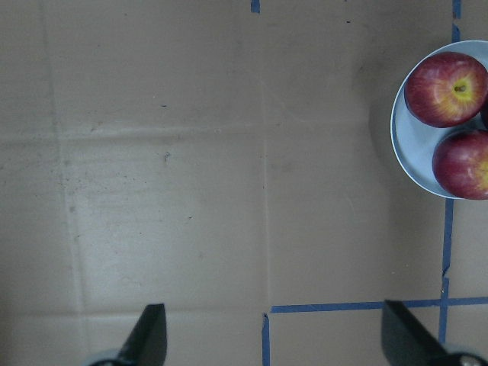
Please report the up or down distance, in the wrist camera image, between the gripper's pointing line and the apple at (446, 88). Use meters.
up by 0.131 m
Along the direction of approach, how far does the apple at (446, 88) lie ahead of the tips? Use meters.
around 0.212 m
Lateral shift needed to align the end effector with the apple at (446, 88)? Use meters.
right by 0.189 m
